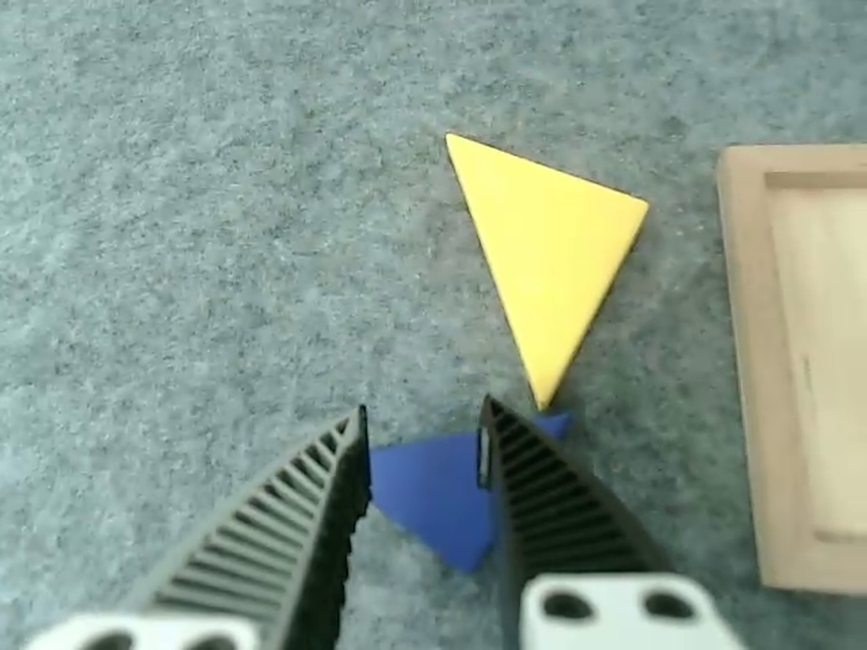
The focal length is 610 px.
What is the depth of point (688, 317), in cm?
15.9
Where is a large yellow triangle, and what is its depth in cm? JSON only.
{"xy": [558, 230], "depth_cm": 16.5}
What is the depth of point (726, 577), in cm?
13.9
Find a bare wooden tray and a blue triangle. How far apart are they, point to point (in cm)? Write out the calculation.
Bare wooden tray: pixel (793, 202), depth: about 16.4 cm
Blue triangle: pixel (426, 490), depth: about 14.3 cm
Offset in the image plane: about 12.1 cm
Depth offset = 16.4 - 14.3 = 2.1 cm
Straight-line distance = sqrt(offset in the image plane^2 + depth offset^2) = sqrt(12.1^2 + 2.1^2) = 12.3 cm
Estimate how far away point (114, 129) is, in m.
0.209
